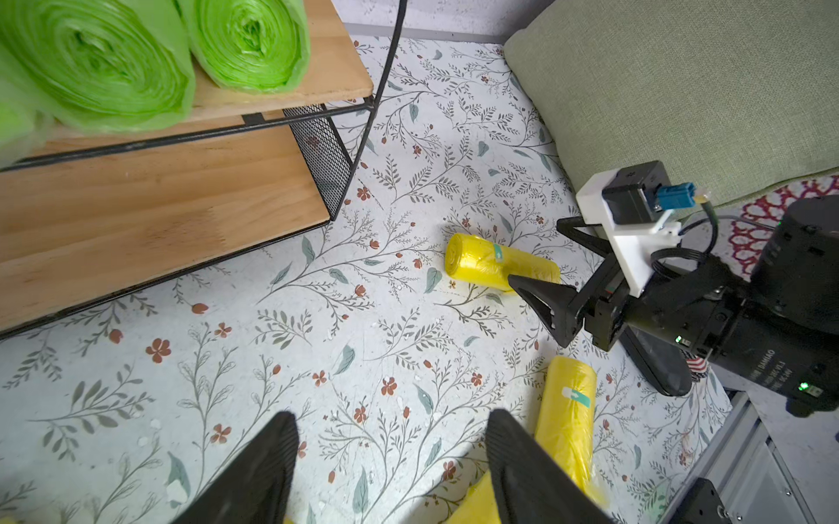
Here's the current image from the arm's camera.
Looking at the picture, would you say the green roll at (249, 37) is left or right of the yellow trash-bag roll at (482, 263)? Left
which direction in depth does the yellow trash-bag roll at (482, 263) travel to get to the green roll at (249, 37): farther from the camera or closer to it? Closer
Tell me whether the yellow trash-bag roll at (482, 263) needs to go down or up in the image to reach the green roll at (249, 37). Up
